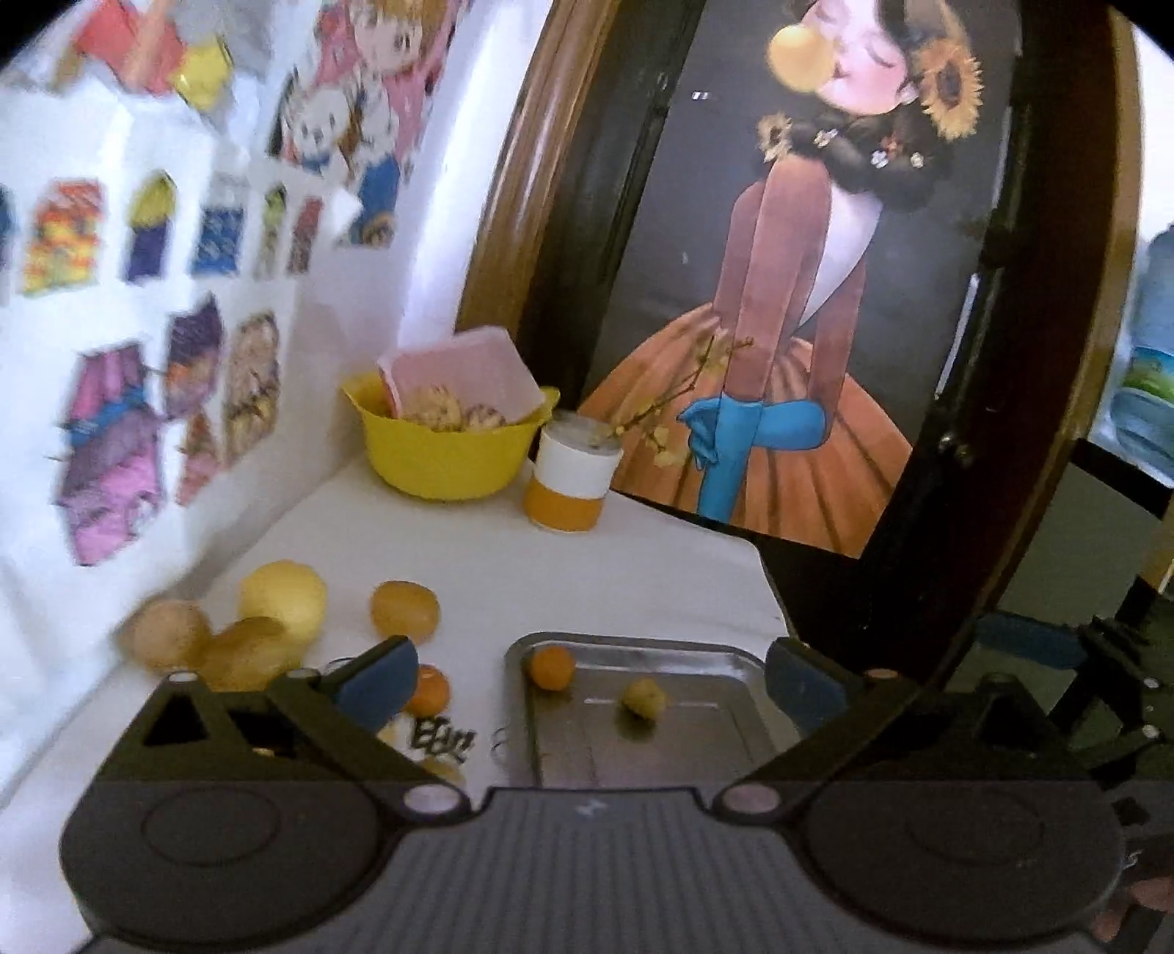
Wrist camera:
Compared with 7 cm, is the small orange fruit at [552, 666] wider? Answer in JSON.
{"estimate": false}
If the pale yellow fruit at [283, 599] were picked up and set down at the orange-and-white cup, which way would it have moved across the image: left or right? Answer in JSON.
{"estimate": "right"}
If the small orange fruit at [552, 666] stays put, does the framed painting need a nudge closer to the camera or farther from the camera to meet it? Answer in JSON.
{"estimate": "closer"}
Which way does the small yellow-brown fruit at [644, 698] need to move relative to the camera to reach the framed painting, farther or closer? Answer in JSON.
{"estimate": "farther"}
in the frame, does the yellow bowl at [448, 459] sit left or right of the small yellow-brown fruit at [644, 698]? Answer in JSON.
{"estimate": "left"}
What horizontal direction, left or right, takes the small yellow-brown fruit at [644, 698] to the pink box at [463, 375] in this picture? Answer in JSON.
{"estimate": "left"}
What horizontal direction, left or right, takes the yellow bowl at [448, 459] to the framed painting in this picture? Answer in JSON.
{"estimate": "right"}
